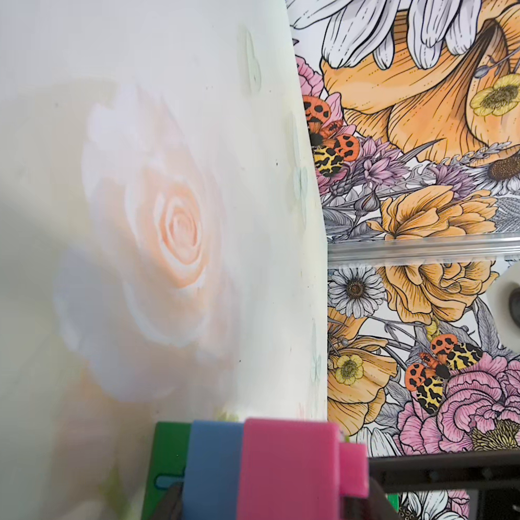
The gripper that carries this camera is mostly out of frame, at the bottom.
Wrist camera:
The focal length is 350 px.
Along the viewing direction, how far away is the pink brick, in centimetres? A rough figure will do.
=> 7
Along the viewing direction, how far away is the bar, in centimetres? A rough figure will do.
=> 8
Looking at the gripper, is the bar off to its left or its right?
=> left
